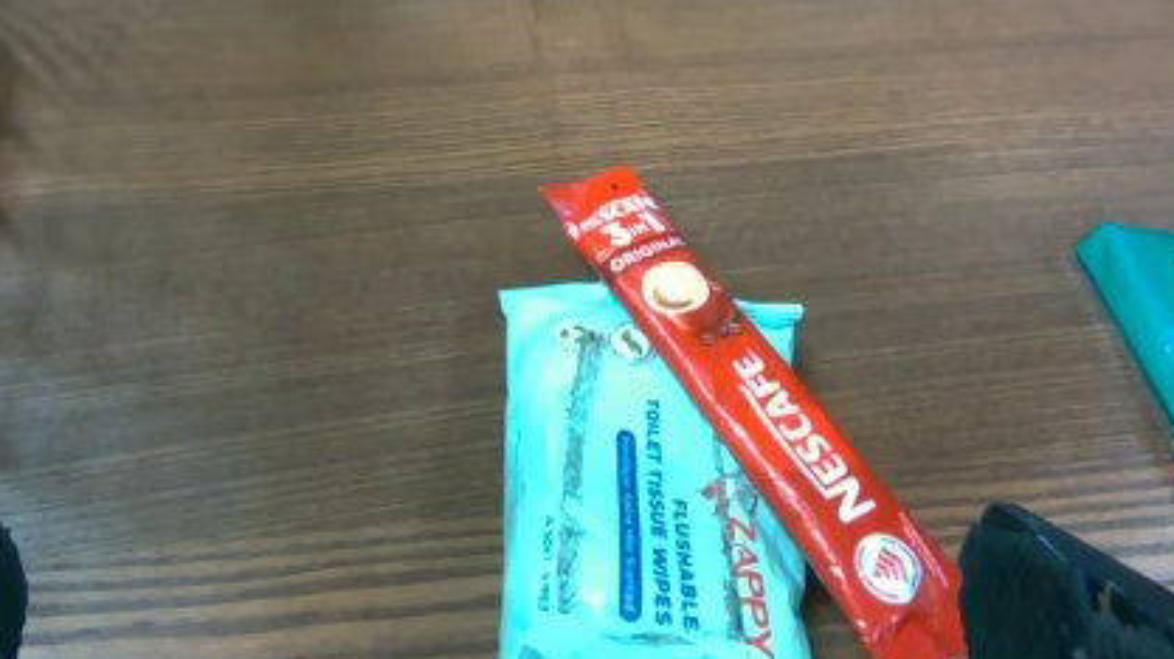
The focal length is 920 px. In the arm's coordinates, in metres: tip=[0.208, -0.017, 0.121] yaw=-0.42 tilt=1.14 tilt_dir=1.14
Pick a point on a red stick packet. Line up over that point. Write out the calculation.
Red stick packet: at (891, 573)
Where the gripper would land: below the picture
Gap right in the picture ≈ 0.090 m
Gap up in the picture ≈ 0.035 m
Picture right, in the arm's axes = (cos(yaw), sin(yaw)) = (cos(-0.42), sin(-0.42)) = (0.913, -0.408)
Picture up, in the arm's axes = (-sin(yaw), cos(yaw)) = (0.408, 0.913)
Move = gap right · picture right + gap up · picture up = 0.090 · (0.913, -0.408) + 0.035 · (0.408, 0.913) = (0.096, -0.005) m
Goal = tip + move = (0.208, -0.017) + (0.096, -0.005) = (0.304, -0.022) m
Length of the move = √(0.096² + (-0.005)²) = 0.096 m
Lined up to begin with (within 0.02 m)? 0.096 ≥ 0.02, so no
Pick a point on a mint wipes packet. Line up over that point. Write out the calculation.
Mint wipes packet: at (651, 632)
Where the gripper would land: below the picture
Gap right in the picture ≈ 0.036 m
Gap up in the picture ≈ 0.022 m
Picture right, in the arm's axes = (cos(yaw), sin(yaw)) = (cos(-0.42), sin(-0.42)) = (0.913, -0.408)
Picture up, in the arm's axes = (-sin(yaw), cos(yaw)) = (0.408, 0.913)
Move = gap right · picture right + gap up · picture up = 0.036 · (0.913, -0.408) + 0.022 · (0.408, 0.913) = (0.042, 0.005) m
Goal = tip + move = (0.208, -0.017) + (0.042, 0.005) = (0.250, -0.012) m
Length of the move = √(0.042² + 0.005²) = 0.042 m
Lined up to begin with (within 0.02 m)? 0.042 ≥ 0.02, so no
